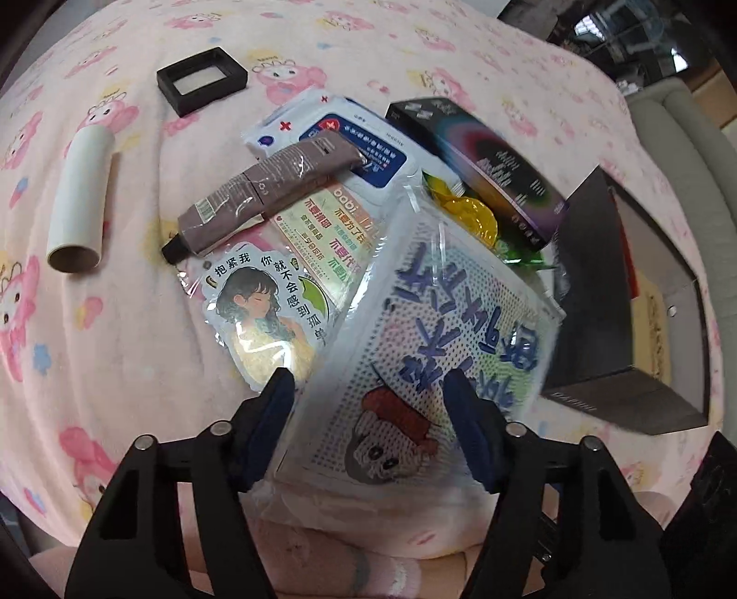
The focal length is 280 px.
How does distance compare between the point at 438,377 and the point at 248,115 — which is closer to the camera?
the point at 438,377

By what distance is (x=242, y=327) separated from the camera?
0.137 meters

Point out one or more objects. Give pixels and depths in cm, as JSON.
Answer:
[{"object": "cross-stitch craft kit packet", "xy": [441, 332], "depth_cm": 14.5}, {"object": "black box", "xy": [594, 276], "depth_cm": 19.9}, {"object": "dark book", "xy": [484, 166], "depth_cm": 20.0}, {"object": "yellow-green snack bag", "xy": [465, 216], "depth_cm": 17.8}, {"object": "brown tube", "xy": [276, 184], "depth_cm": 14.3}, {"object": "sticker card", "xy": [262, 303], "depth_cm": 14.4}]

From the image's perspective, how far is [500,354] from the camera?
0.533 ft

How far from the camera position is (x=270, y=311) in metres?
0.144

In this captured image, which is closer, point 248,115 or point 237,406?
point 237,406

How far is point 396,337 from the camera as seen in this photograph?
13.6 cm

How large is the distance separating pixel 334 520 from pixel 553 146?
549 millimetres

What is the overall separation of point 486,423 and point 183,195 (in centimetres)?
19.5

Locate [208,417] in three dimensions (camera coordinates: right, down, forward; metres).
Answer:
(-0.077, 0.057, 0.114)

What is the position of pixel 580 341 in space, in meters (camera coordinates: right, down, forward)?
(0.186, 0.035, 0.193)

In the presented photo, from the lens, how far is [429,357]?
0.463 feet

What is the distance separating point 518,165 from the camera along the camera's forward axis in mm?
220

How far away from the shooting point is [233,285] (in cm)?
14.2

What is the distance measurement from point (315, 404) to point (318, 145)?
0.145 metres

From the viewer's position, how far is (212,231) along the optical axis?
5.26 inches

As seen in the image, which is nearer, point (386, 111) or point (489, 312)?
point (489, 312)

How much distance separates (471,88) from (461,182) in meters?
0.226
